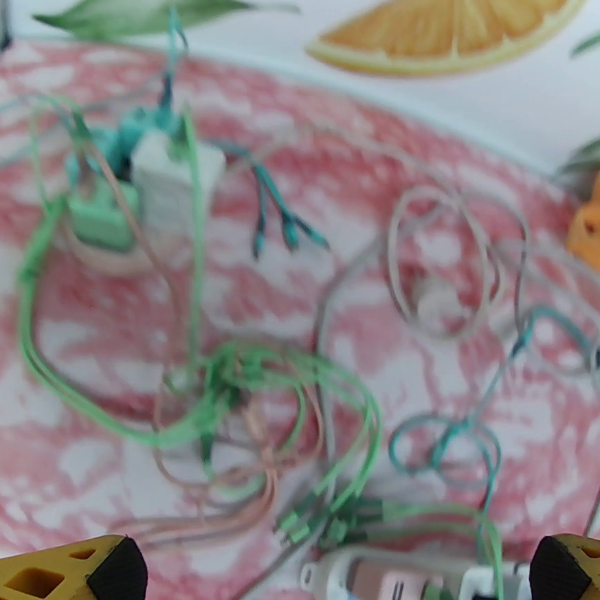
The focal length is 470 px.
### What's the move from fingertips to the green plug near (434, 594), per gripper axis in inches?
right: 2.4 inches, then down: 5.3 inches, then forward: 2.6 inches

